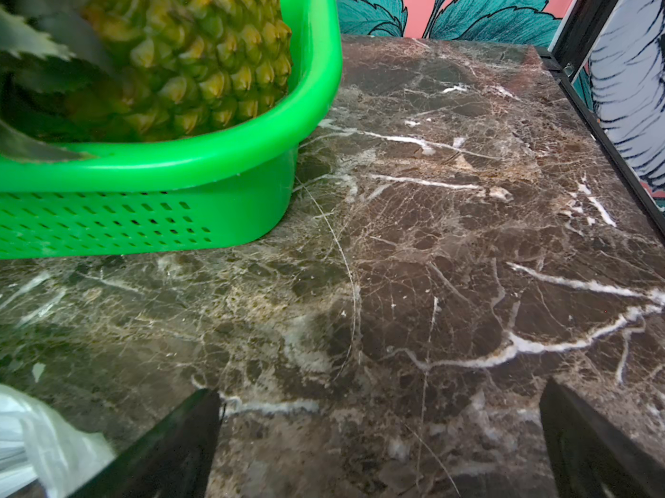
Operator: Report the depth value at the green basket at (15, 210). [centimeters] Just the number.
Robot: 12.3
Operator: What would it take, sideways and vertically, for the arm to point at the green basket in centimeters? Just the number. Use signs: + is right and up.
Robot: -14.1, +3.7
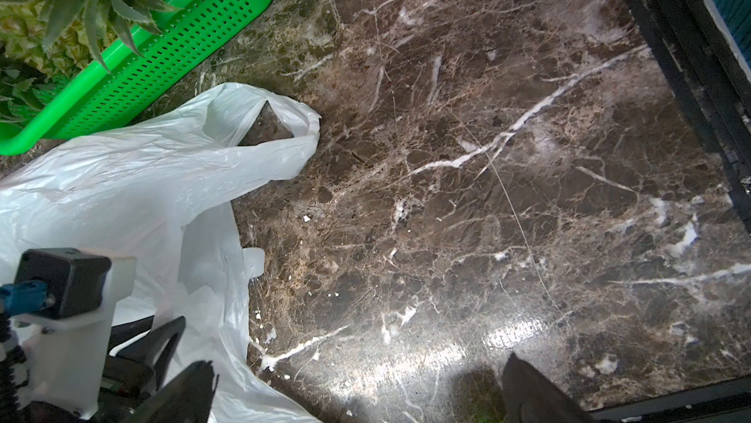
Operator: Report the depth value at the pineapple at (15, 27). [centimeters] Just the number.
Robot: 26.6
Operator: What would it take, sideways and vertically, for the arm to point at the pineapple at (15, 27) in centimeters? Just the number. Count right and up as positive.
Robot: -31.5, +10.9
